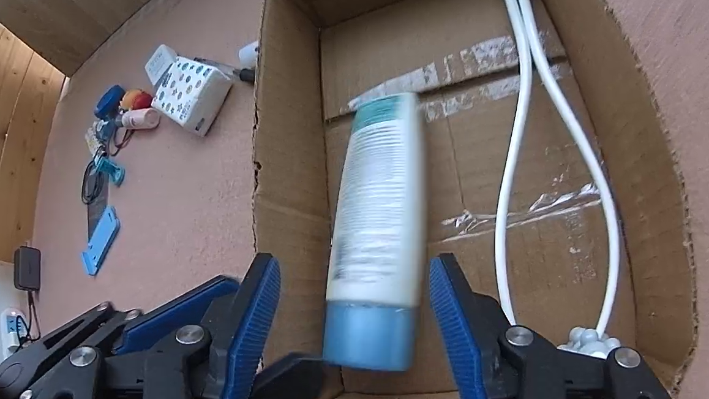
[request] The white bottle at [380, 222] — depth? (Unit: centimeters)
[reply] 16.8 cm
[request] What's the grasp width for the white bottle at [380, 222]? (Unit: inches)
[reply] 1.7 in
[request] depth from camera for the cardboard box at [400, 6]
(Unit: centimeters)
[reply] 23.5 cm
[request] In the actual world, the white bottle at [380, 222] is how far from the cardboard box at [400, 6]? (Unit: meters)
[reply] 0.148 m
